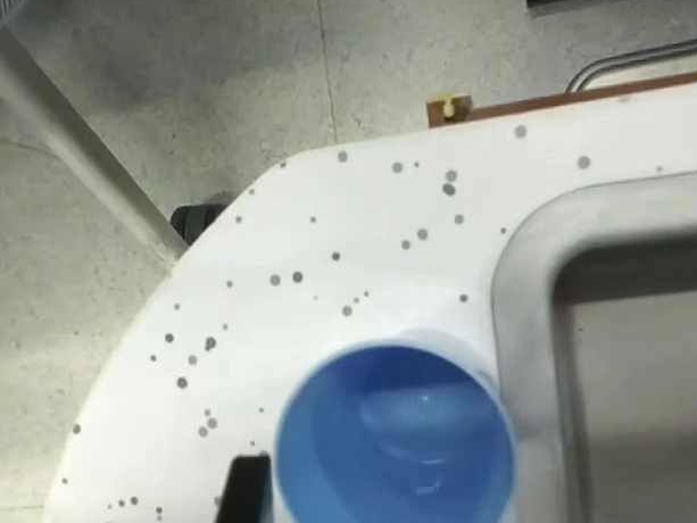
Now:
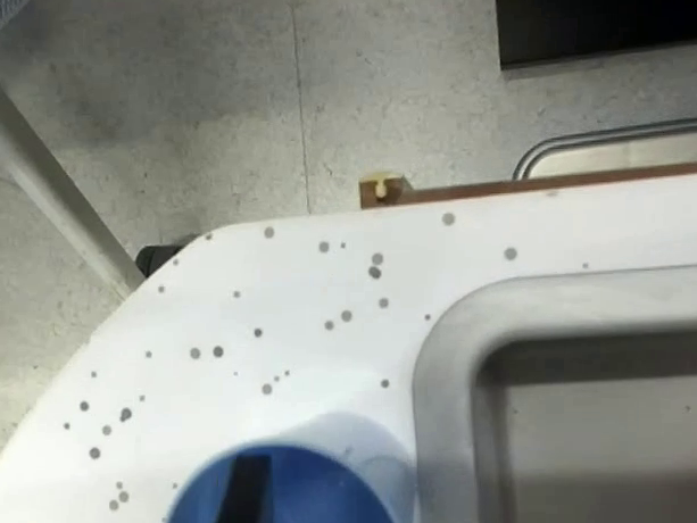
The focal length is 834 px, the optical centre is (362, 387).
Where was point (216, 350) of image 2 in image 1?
[295, 276]
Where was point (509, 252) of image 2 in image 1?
[583, 161]
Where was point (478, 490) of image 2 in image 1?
[558, 401]
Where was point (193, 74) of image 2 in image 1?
[216, 30]
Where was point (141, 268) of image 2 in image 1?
[176, 228]
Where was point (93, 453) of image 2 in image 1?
[180, 382]
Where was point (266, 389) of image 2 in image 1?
[346, 311]
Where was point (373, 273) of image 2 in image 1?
[447, 190]
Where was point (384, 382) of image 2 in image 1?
[463, 297]
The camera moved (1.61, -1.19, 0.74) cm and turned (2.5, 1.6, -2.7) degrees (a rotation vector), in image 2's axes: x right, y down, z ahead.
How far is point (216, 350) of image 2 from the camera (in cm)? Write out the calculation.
In image 1: (295, 276)
Lens distortion: small
Without the rotation = (295, 276) rotated by (-2.5, -1.6, 2.7) degrees = (276, 309)
Disparity in x = 276 − 216 = 60 px
Pixels from centre = 276 − 362 = -86 px
Depth = (focal length × move right − pixels from centre × move ahead) ÷ disparity = (834 × 1.61 − (-86) × 0.74) ÷ 60 = (1342.74 − (-63.64)) ÷ 60 = 1406.38 ÷ 60 = 23.4 cm
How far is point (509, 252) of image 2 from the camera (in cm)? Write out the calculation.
In image 1: (583, 161)
Lens distortion: small
Without the rotation = (583, 161) rotated by (-2.5, -1.6, 2.7) degrees = (565, 211)
Disparity in x = 565 − 509 = 56 px
Pixels from centre = 565 − 362 = 203 px
Depth = (focal length × move right − pixels from centre × move ahead) ÷ disparity = (834 × 1.61 − 203 × 0.74) ÷ 56 = (1342.74 − 150.22) ÷ 56 = 1192.52 ÷ 56 = 21.3 cm
